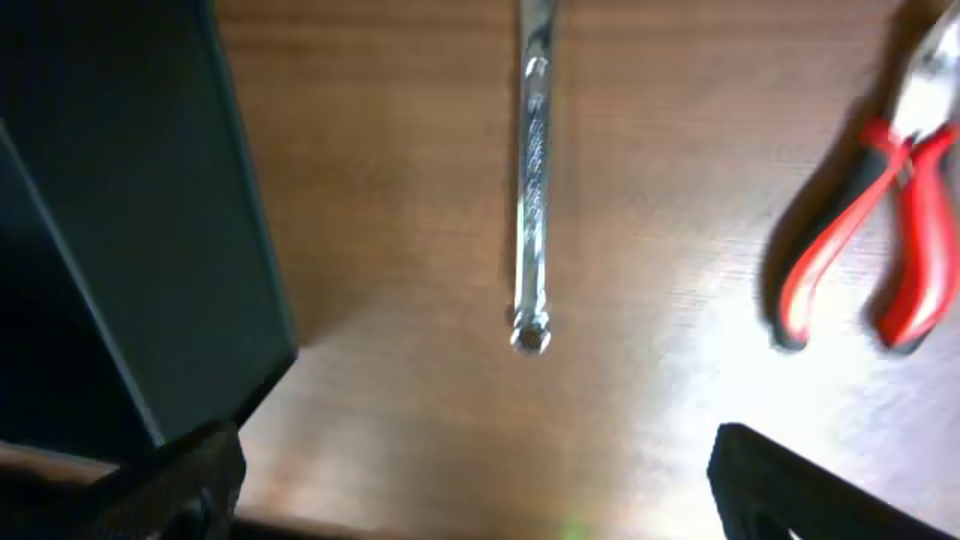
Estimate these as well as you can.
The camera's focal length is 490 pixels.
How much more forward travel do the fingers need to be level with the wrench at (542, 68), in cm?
about 10.2 centimetres
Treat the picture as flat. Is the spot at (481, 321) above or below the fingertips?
above
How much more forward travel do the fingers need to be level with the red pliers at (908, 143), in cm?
about 7.1 centimetres
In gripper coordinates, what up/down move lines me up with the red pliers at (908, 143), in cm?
up: 4.6 centimetres
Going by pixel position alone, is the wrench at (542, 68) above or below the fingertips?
above
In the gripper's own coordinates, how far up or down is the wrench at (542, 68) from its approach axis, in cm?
up: 6.5 centimetres
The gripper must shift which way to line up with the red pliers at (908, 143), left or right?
right
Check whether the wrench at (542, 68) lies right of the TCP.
yes
